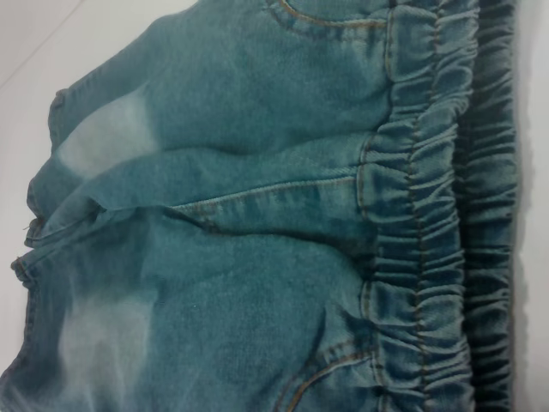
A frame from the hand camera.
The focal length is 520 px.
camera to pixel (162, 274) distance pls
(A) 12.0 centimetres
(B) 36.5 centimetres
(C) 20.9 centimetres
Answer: (B) 36.5 centimetres
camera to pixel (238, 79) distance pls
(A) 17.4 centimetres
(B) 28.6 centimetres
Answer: (B) 28.6 centimetres
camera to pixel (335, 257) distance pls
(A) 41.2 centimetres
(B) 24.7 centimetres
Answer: (B) 24.7 centimetres
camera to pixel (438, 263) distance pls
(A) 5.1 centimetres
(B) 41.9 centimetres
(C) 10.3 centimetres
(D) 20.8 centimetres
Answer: (D) 20.8 centimetres
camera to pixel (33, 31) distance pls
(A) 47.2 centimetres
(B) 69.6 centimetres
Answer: (B) 69.6 centimetres
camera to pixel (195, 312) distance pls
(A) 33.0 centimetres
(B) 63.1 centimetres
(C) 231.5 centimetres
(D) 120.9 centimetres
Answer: (A) 33.0 centimetres
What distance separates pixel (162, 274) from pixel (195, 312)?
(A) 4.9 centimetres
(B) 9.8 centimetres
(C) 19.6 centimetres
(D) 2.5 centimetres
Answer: (A) 4.9 centimetres
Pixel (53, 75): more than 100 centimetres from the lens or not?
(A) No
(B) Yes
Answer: (A) No
